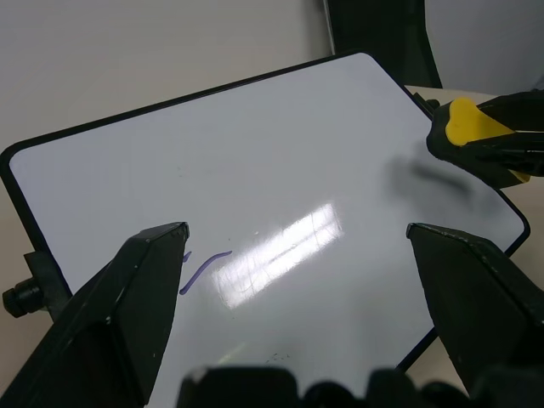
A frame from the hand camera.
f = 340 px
- How much distance separates the camera from the spot at x=260, y=291 (centimetres)?
- about 16.8 centimeters
- Which sits in front relative to the camera, the spot at x=406, y=181 or the spot at x=322, y=333?
- the spot at x=322, y=333
- Give me the direct distance from the spot at x=322, y=333 to the spot at x=218, y=206. [centimetres]
- about 8.5 centimeters
- Compute the norm of the vector from the spot at x=260, y=291 to the spot at x=250, y=221. [centimetres]
- about 3.9 centimeters
